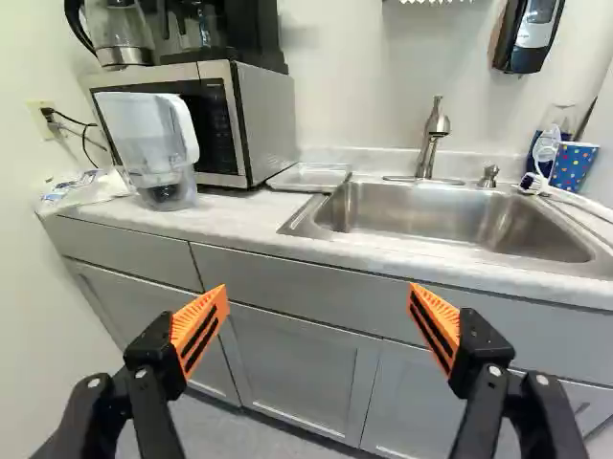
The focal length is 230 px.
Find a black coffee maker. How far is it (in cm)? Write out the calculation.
Pixel: (192, 31)
Edges: (152, 36), (278, 36)
Size in the image = 278 - 152 = 126 px
Real size ≈ 35.6 cm
Distance from the camera = focal length * real size / size in the image = 230 * 35.6 / 126 = 65.0 cm
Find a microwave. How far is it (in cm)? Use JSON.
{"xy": [239, 102], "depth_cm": 53.0}
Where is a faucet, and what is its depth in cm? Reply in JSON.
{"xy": [437, 128], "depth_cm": 51.7}
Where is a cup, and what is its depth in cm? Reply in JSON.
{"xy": [576, 157], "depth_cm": 56.3}
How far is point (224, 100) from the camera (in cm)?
52.7
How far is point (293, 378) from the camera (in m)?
0.67
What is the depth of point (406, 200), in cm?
76.1
